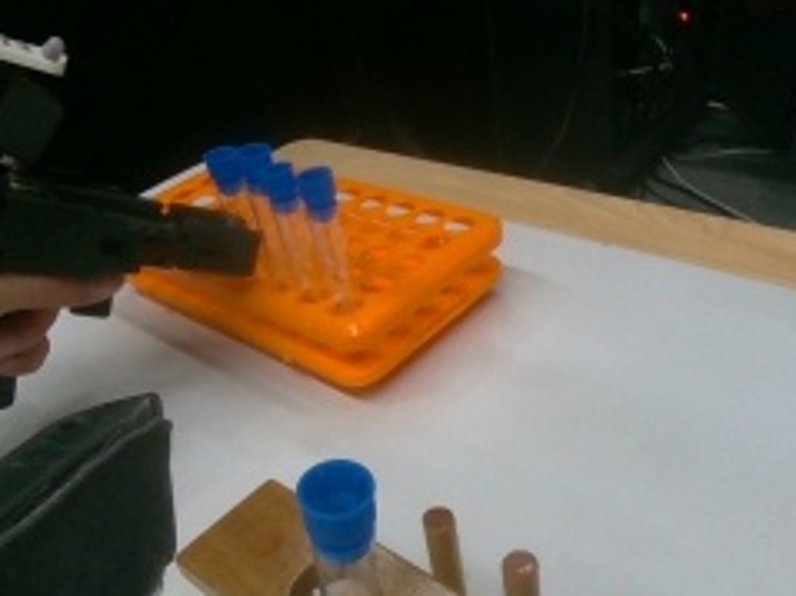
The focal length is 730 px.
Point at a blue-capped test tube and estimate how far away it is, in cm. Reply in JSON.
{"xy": [314, 181], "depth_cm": 30.4}
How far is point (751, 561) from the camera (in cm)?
26.7
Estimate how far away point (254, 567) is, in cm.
18.7
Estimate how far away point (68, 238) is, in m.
0.293
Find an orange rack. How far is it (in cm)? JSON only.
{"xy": [421, 241], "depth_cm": 39.1}
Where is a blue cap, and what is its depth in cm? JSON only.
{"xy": [338, 484], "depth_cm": 15.4}
